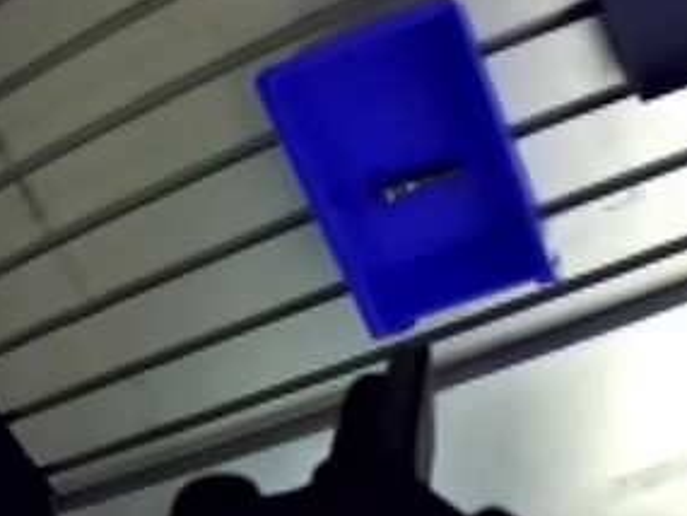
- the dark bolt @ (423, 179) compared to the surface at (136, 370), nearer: dark bolt @ (423, 179)
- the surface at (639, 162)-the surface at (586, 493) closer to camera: surface at (639, 162)
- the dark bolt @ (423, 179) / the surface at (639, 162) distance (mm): 122
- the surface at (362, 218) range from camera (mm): 526
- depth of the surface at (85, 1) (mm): 509
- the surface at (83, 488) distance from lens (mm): 663
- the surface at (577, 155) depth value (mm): 501
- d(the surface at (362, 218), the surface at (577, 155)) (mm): 126
